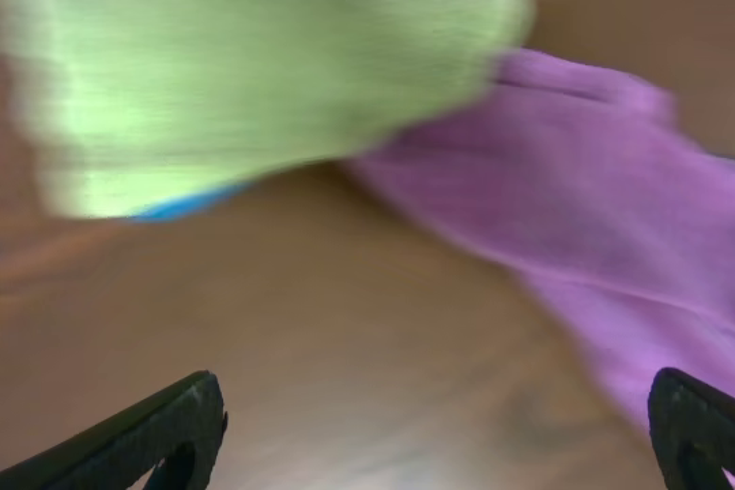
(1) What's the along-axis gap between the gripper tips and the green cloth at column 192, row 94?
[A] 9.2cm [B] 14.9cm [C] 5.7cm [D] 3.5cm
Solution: [B] 14.9cm
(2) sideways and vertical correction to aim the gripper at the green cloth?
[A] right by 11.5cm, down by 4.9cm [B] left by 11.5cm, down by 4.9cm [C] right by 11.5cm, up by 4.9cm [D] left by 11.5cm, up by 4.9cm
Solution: [D] left by 11.5cm, up by 4.9cm
